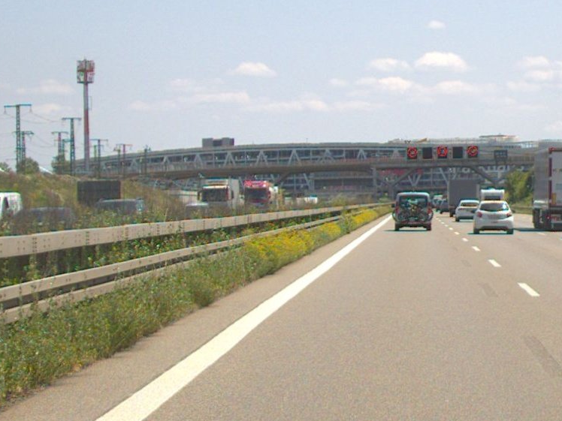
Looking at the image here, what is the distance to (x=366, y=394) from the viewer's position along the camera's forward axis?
64.2ft

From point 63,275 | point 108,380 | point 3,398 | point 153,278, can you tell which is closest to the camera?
point 3,398

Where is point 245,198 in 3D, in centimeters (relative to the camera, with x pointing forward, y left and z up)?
(5062, 70, 23)

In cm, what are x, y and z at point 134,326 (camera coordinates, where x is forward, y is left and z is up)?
(2498, 141, -112)

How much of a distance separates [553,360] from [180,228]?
13475 millimetres

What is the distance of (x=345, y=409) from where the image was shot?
18.5 meters

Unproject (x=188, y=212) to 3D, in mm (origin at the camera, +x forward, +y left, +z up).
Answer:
(41111, 1461, -40)

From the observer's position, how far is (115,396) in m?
19.2

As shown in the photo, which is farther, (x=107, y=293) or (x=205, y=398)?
(x=107, y=293)

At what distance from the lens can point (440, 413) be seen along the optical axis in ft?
58.7

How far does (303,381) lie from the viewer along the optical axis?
21.0m

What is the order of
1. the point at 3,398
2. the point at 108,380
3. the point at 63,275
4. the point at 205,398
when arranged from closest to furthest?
the point at 3,398 → the point at 205,398 → the point at 108,380 → the point at 63,275

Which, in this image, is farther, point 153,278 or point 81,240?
point 153,278

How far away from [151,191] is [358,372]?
12408 mm

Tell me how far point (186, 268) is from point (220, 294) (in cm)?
231

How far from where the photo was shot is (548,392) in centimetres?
1990

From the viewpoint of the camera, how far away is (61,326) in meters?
21.9

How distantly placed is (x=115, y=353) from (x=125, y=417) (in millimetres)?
6062

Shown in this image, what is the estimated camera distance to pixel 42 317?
21323mm

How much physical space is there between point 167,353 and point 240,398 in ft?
17.0

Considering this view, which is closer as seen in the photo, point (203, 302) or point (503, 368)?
point (503, 368)

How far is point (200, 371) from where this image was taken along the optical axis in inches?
871

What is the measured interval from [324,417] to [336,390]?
252 cm
